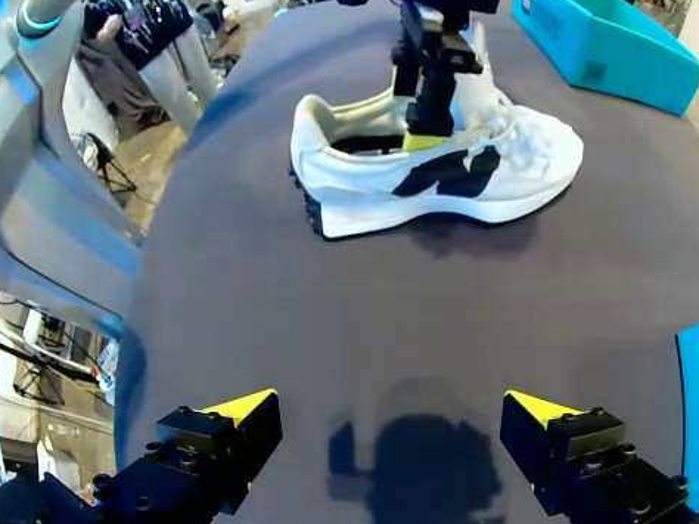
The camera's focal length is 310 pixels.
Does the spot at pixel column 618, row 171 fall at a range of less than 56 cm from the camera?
yes

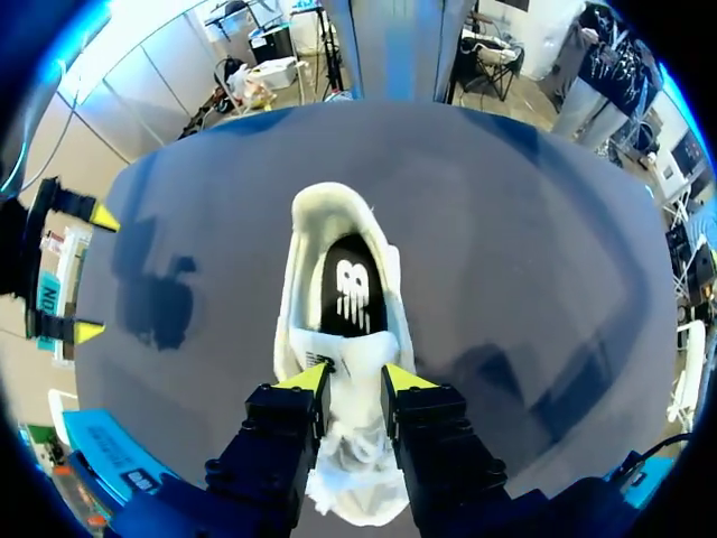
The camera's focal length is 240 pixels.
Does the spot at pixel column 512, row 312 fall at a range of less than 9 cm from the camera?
no

